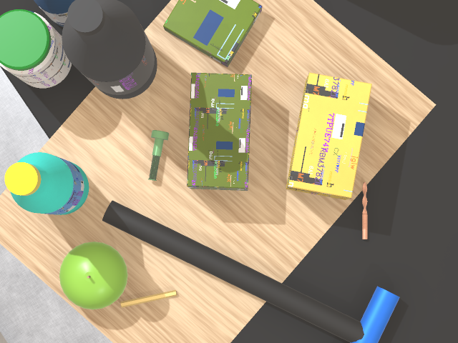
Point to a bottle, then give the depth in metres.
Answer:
(47,184), 1.094 metres

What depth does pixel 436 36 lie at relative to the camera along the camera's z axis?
1.278 meters

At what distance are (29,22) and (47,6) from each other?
49 millimetres

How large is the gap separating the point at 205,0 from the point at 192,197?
0.215 m

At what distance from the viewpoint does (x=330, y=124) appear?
119.5cm

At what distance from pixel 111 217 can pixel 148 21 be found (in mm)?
221

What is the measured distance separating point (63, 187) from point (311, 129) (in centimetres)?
26.2

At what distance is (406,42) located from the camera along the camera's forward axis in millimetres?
1278

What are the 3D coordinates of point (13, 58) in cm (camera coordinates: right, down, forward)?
(-21.1, -11.1, 114.0)

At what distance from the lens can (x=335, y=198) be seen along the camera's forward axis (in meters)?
1.268

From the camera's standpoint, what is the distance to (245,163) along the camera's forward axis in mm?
1197

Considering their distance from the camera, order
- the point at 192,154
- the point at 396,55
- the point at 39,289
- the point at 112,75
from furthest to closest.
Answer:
the point at 39,289, the point at 396,55, the point at 192,154, the point at 112,75

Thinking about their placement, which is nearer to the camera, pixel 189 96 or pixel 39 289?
pixel 189 96

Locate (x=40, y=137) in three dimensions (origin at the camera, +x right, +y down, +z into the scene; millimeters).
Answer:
(-347, -63, 2139)

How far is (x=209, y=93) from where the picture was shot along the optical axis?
1.201 meters

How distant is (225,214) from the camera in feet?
4.170

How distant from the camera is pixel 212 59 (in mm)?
1280

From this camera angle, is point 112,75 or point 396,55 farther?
point 396,55
